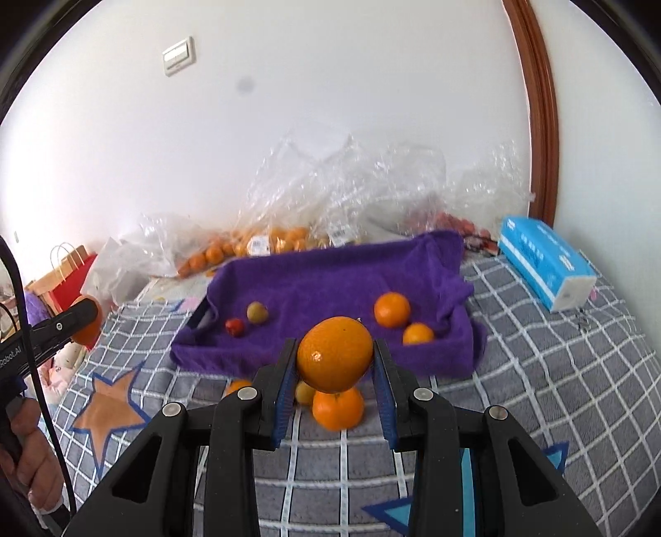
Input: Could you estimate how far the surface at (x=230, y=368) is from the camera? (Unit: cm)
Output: Approximately 24.1 cm.
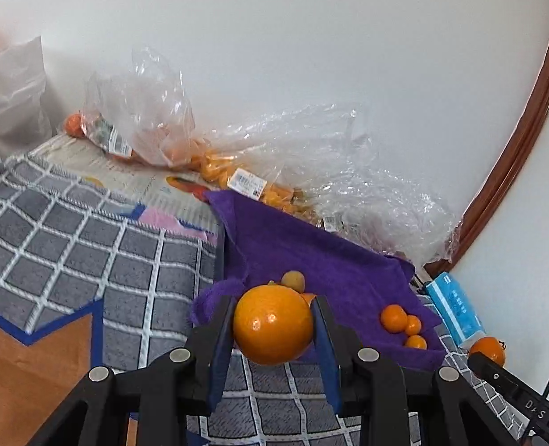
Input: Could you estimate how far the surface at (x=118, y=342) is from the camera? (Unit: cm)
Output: Approximately 15.2 cm.
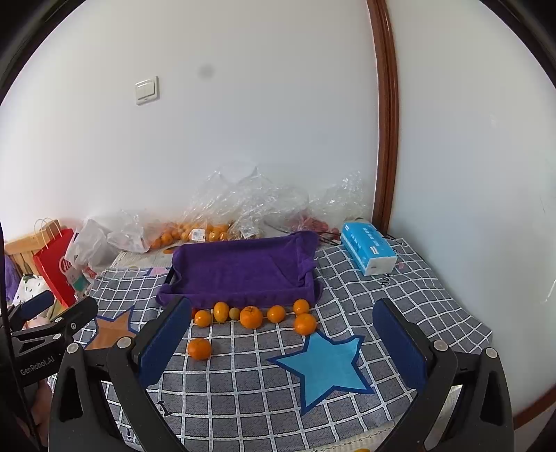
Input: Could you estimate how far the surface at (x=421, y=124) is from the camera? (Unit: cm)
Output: Approximately 46.4 cm.
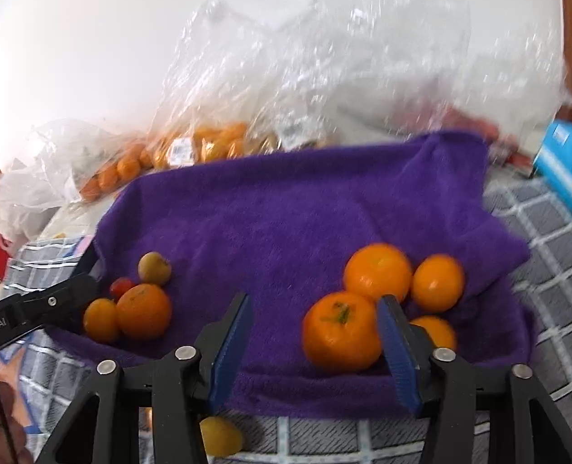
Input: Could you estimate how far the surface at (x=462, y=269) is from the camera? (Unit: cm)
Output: Approximately 14.1 cm.
